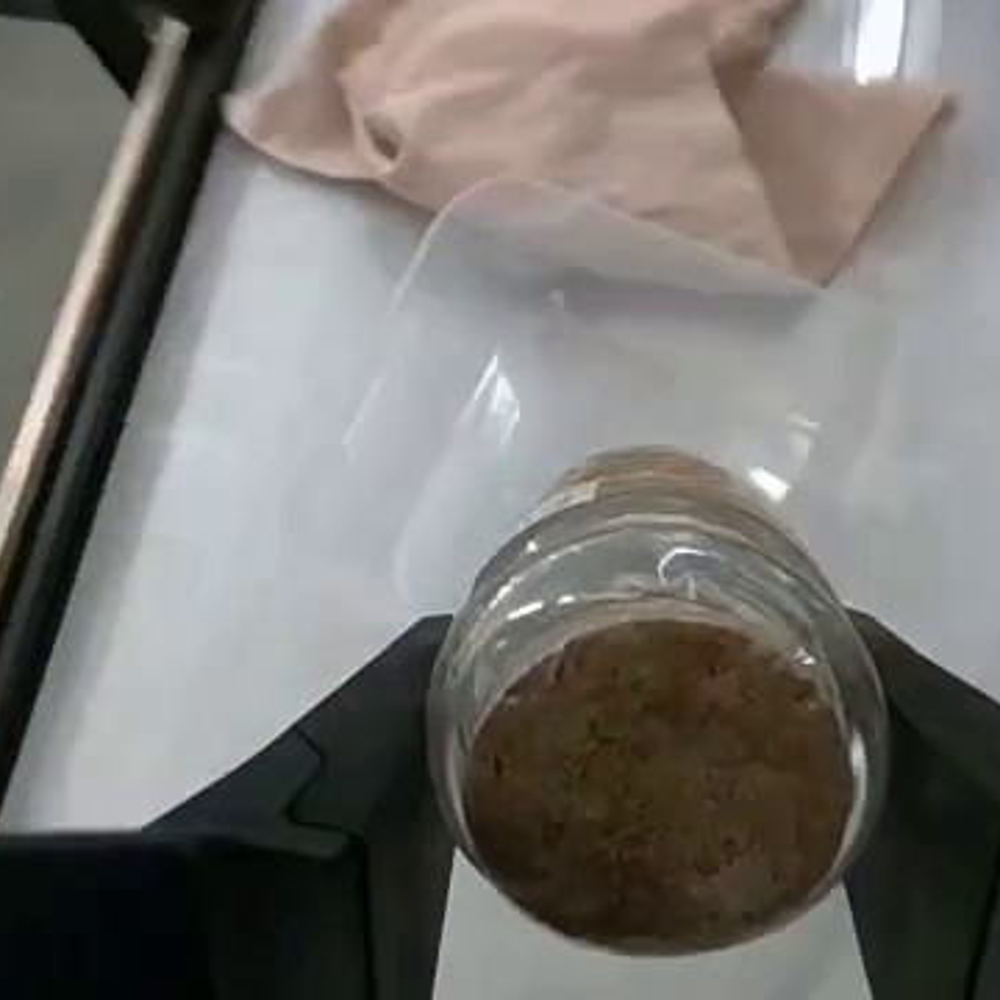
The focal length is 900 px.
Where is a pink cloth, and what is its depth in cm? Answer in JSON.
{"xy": [612, 98], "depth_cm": 29.4}
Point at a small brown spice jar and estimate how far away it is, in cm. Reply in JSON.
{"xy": [662, 718], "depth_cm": 7.4}
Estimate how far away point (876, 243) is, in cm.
33.2
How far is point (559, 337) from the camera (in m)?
0.34
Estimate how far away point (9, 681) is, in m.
0.32
